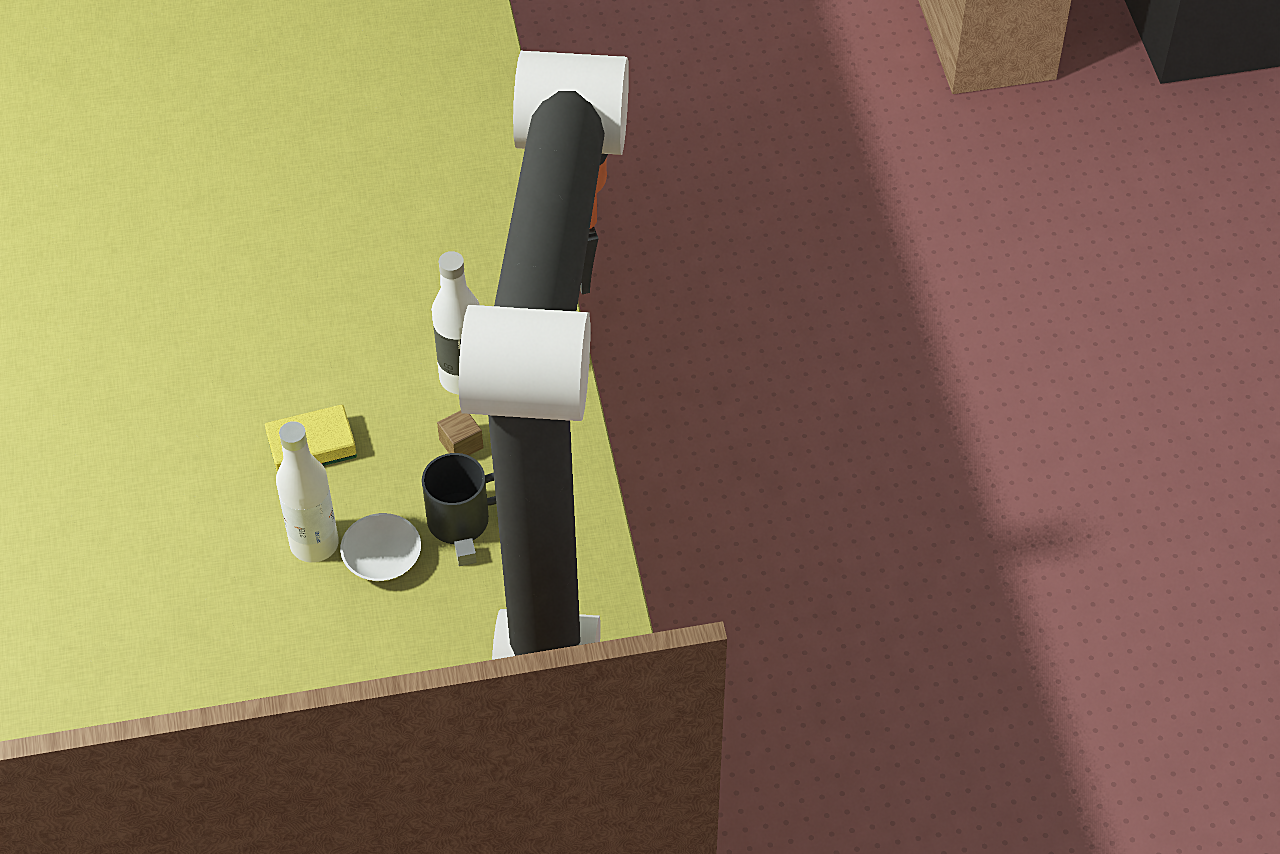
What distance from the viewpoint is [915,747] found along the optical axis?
362.2cm

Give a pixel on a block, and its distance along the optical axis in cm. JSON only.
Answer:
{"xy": [465, 552], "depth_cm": 301.2}

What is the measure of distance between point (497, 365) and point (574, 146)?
330 millimetres

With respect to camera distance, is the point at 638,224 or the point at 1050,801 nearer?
the point at 1050,801

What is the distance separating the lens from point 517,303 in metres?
2.326

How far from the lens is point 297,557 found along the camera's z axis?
303.3cm

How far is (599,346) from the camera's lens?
4.053 meters

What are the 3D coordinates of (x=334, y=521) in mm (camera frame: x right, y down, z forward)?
(-369, 114, 3008)

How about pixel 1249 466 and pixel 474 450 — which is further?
pixel 1249 466

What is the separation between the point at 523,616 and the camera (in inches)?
103.81

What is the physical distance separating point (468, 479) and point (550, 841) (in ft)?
1.832

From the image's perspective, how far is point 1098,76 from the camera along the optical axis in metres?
4.401

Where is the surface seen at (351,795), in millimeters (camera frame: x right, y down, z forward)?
(-289, 369, 2496)

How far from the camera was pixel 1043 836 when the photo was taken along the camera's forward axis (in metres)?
3.539

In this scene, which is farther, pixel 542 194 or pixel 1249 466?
pixel 1249 466

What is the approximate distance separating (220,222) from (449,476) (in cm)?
55.4

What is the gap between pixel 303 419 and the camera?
10.232ft

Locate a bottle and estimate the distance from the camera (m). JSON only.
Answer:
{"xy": [305, 498], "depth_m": 2.920}

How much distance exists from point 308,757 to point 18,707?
0.641 metres
